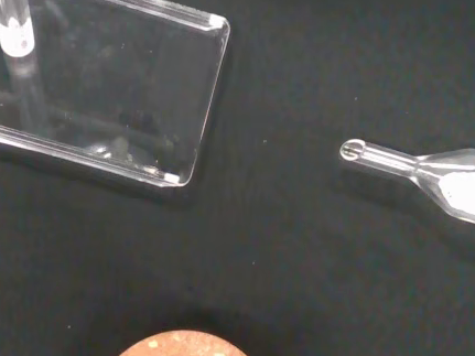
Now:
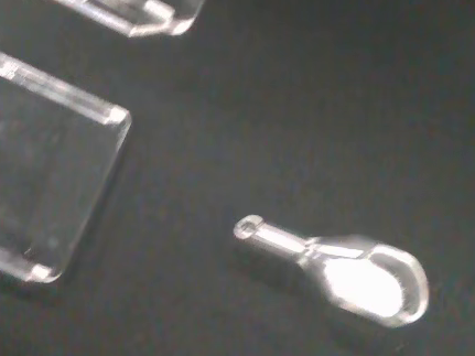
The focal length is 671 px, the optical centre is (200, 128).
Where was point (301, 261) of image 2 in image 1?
[412, 178]
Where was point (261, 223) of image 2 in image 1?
[366, 147]
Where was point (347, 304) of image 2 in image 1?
[466, 215]
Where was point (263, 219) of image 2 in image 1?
[367, 143]
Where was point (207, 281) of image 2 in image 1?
[315, 207]
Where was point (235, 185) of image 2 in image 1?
[336, 107]
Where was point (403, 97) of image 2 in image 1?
out of view
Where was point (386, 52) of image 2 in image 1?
out of view
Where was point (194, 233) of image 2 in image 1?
[297, 160]
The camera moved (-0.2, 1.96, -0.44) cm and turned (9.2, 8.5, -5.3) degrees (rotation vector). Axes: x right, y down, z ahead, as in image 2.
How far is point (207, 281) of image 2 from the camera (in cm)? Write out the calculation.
Match in image 1: (315, 207)
Lens distortion: small
With the camera's turn undone = (315, 207) rotated by (-9.2, -8.5, 5.3) degrees = (203, 323)
Shift in y = 323 − 281 = 42 px
Pixels from centre = 323 − 128 = 195 px
Depth = (focal length × move down − pixels from centre × move ahead) / shift = (671 × 1.96 − 195 × (-0.44)) / 42 = (1315.16 − (-85.8)) / 42 = 1400.96 / 42 = 33.4 cm
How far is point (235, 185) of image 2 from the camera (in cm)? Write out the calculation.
Match in image 1: (336, 107)
Lens distortion: small
With the camera's turn undone = (336, 107) rotated by (-9.2, -8.5, 5.3) degrees = (232, 223)
Shift in y = 223 − 185 = 38 px
Pixels from centre = 223 − 128 = 95 px
Depth = (focal length × move down − pixels from centre × move ahead) / shift = (671 × 1.96 − 95 × (-0.44)) / 38 = (1315.16 − (-41.8)) / 38 = 1356.96 / 38 = 35.7 cm
